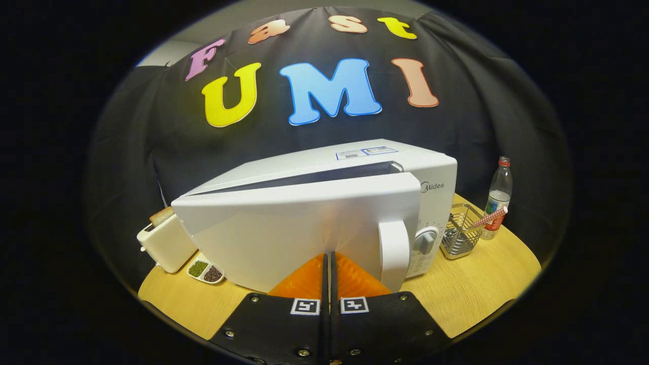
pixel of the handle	(394, 253)
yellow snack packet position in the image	Not found.
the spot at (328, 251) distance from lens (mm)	140
